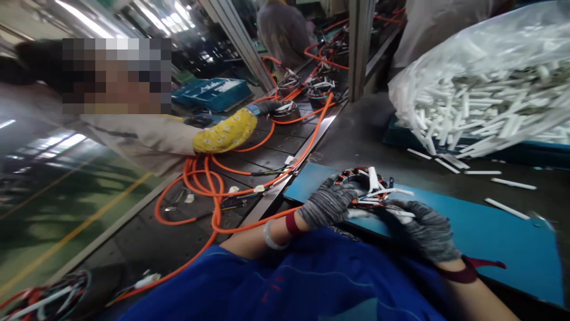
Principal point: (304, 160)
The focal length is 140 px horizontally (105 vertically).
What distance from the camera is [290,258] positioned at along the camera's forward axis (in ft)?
0.811

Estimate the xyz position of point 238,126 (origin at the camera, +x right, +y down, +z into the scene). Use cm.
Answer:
(-23.5, -16.3, 49.8)

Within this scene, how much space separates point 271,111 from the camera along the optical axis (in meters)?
0.541

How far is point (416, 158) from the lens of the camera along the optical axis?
402 mm

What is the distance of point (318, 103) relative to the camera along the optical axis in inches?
24.97

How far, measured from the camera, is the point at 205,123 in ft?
2.442

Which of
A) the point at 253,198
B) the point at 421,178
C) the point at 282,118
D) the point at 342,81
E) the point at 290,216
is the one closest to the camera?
the point at 290,216

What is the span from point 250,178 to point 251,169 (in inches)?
1.81

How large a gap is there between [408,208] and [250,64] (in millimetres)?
1002

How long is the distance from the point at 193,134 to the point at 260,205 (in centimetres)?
38.6

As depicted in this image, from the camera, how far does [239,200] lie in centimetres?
45.2

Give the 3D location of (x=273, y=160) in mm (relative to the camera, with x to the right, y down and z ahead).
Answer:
(-117, -2, 520)

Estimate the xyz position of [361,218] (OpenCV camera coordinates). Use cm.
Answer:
(13.2, 17.8, 32.6)

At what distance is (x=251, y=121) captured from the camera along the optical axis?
51.5cm

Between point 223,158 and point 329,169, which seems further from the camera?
point 223,158

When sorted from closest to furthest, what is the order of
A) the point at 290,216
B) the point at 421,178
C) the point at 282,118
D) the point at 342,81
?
1. the point at 290,216
2. the point at 421,178
3. the point at 282,118
4. the point at 342,81

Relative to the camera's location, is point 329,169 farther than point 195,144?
No

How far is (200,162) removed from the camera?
64.0cm

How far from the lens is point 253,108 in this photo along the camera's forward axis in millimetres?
503

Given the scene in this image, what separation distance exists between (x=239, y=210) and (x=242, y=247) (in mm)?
188

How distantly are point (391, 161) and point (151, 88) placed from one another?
3.126 ft

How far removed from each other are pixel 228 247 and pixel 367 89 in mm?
1078

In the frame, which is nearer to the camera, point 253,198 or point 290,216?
point 290,216
